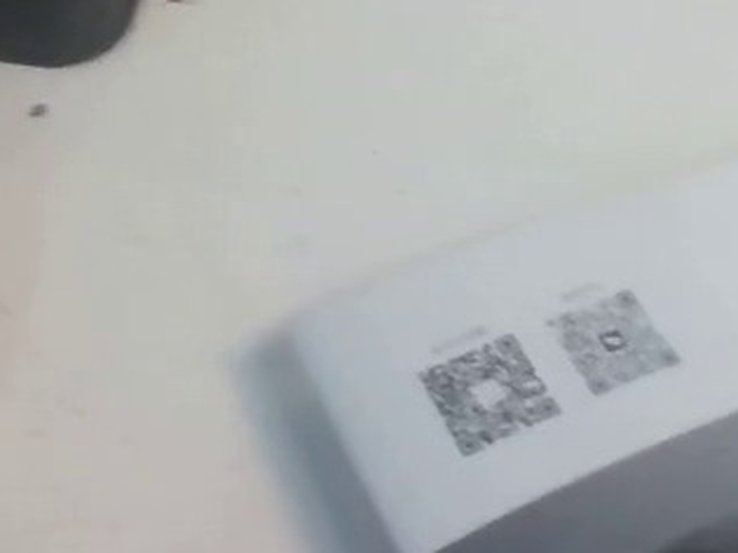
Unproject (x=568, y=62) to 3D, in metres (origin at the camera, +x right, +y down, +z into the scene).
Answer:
(0.050, -0.054, 0.353)

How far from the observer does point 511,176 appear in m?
0.327

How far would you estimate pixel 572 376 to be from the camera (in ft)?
0.920

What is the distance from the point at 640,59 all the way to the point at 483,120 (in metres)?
0.047

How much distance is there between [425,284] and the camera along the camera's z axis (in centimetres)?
29.6

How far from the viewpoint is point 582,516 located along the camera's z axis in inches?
10.21

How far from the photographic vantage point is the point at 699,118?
340mm

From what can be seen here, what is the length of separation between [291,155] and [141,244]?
0.137ft

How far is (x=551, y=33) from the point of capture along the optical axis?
359 millimetres

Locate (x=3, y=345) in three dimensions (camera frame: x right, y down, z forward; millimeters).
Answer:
(-74, 14, 294)

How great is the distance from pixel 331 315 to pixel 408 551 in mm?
56

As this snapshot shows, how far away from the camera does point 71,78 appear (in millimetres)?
345

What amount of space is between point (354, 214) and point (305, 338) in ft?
0.134

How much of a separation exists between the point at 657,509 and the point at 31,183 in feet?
0.513

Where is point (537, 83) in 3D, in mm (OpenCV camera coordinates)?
(42, -48, 347)

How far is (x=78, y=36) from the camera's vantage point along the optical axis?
343 mm

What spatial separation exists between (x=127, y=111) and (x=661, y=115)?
0.129m

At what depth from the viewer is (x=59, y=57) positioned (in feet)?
1.133
